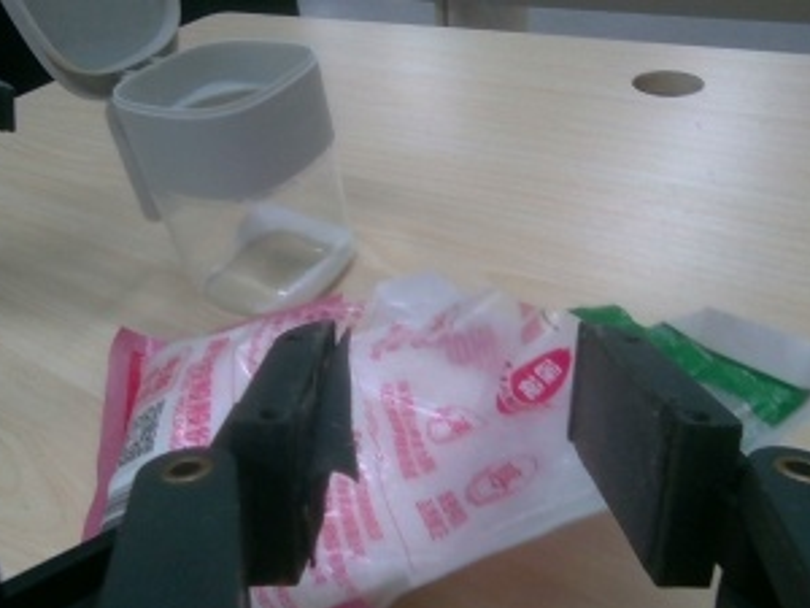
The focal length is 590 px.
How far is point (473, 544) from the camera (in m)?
0.13
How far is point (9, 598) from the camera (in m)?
0.06
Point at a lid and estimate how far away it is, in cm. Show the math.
Pixel: (93, 39)
Edge pixels: (33, 49), (174, 49)
Apparent span = 174 - 33 = 141 px
Physical span ~ 6.0 cm
Distance from the camera = focal length * physical span / apparent span = 590 * 6.0 / 141 = 25.1 cm
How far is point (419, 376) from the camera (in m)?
0.19
